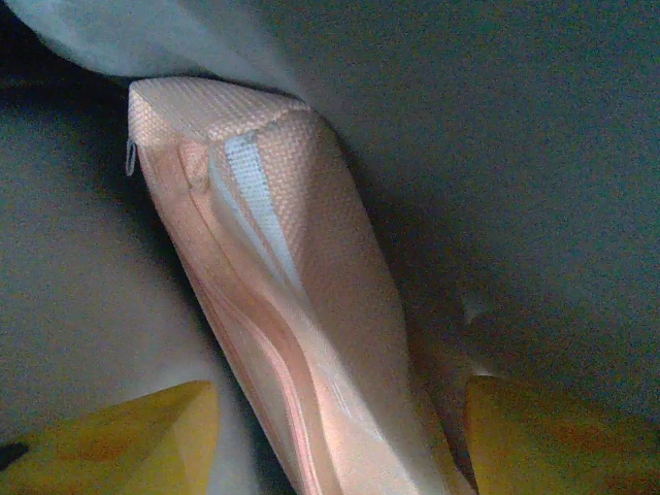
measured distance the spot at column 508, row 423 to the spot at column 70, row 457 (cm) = 7.3
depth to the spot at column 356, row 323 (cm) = 8.7
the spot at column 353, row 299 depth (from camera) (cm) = 8.6
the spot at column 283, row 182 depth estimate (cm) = 8.0
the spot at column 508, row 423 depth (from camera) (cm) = 7.0
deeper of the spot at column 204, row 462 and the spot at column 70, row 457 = spot at column 204, row 462
